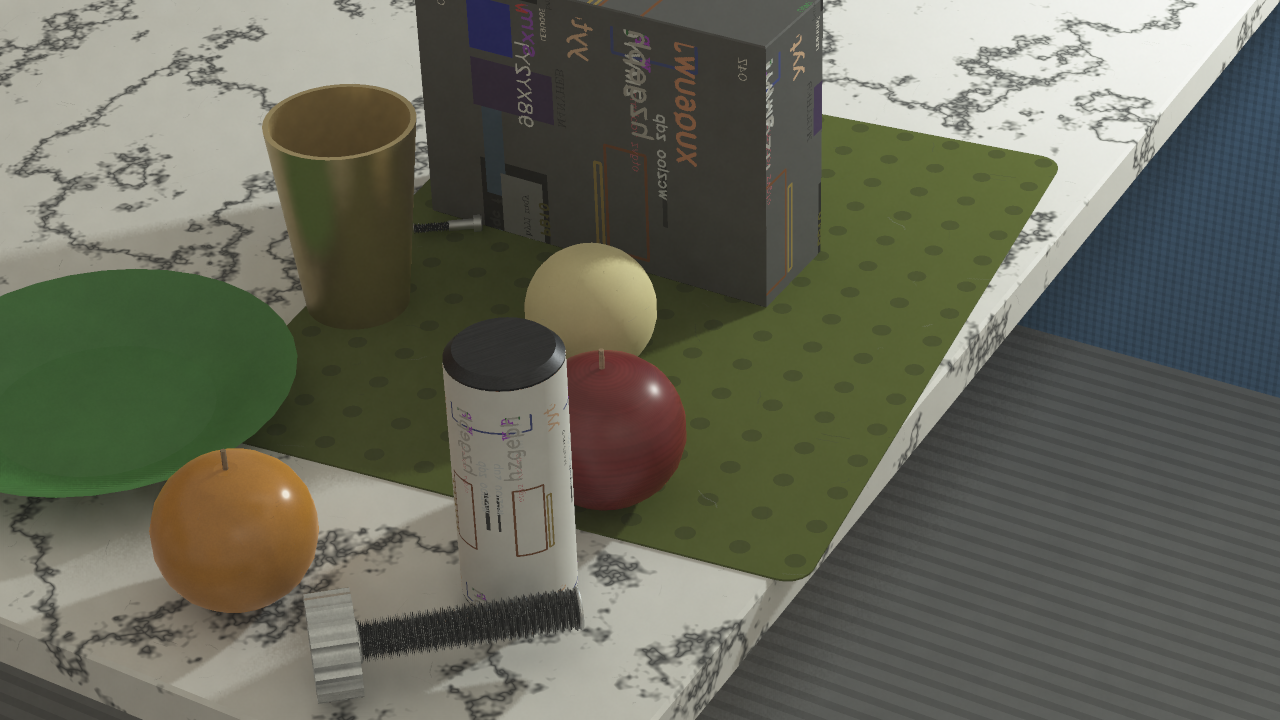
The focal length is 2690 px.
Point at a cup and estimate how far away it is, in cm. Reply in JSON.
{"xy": [347, 198], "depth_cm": 134.6}
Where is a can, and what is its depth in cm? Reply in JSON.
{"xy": [510, 459], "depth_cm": 114.9}
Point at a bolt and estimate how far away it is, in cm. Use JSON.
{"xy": [451, 225], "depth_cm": 147.2}
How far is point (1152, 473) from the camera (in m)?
2.61
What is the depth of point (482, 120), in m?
1.44
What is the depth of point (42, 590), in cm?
123.3
